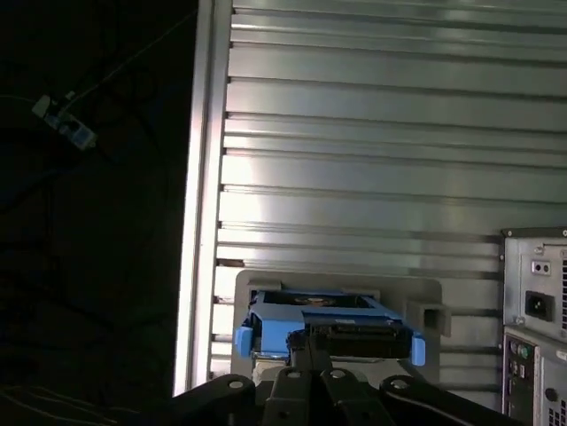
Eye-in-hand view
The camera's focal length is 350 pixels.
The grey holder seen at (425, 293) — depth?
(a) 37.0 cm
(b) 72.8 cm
a
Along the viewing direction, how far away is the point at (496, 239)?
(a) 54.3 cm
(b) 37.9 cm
b
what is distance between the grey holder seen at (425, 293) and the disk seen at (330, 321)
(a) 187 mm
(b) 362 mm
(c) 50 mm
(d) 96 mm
a
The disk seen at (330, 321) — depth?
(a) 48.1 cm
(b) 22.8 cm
b
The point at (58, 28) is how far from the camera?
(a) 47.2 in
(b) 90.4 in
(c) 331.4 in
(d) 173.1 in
a
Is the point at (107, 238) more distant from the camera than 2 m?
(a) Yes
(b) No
b
